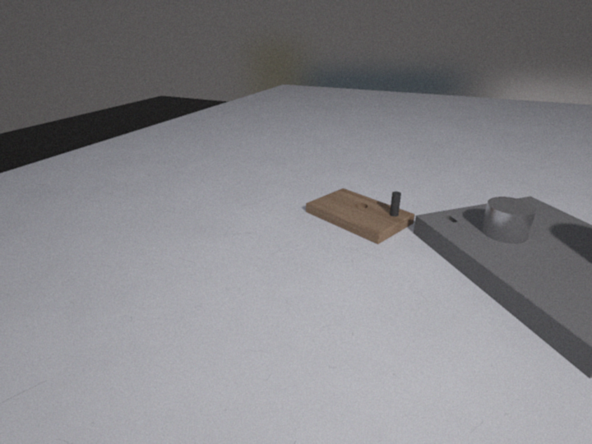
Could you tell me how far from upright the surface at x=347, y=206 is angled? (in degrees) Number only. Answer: 90
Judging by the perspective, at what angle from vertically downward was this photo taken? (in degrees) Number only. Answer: 63
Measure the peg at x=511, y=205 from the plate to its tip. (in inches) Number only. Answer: 0.9
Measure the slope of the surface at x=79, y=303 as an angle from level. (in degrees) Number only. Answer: 0
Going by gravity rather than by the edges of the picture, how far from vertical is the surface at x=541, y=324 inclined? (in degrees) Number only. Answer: 0
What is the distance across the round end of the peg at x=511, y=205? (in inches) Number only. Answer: 1.3
